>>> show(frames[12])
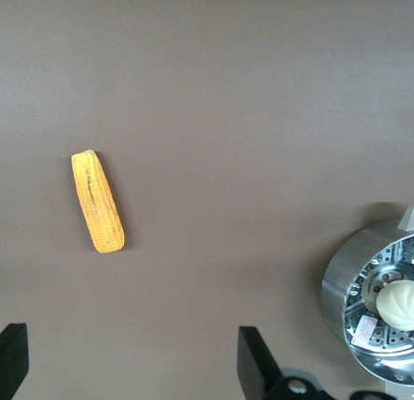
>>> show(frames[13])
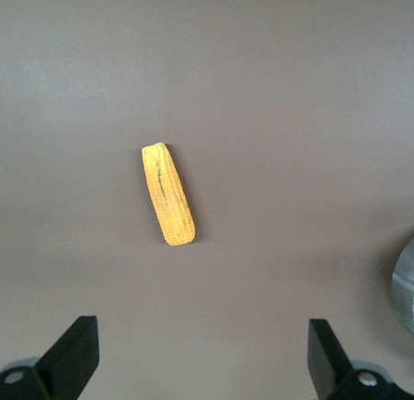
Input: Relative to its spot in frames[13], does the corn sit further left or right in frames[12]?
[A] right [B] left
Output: B
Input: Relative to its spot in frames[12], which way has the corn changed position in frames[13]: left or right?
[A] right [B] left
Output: A
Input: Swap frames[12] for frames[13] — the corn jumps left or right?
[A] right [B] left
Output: A
